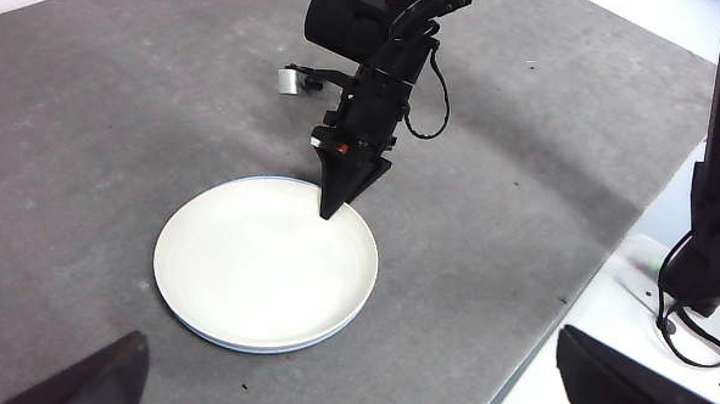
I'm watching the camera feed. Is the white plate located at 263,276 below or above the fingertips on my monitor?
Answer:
above
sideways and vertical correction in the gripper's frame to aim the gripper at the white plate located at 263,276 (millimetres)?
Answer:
left: 87 millimetres; down: 170 millimetres
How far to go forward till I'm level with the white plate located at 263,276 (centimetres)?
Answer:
approximately 36.2 centimetres
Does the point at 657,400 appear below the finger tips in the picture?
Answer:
yes
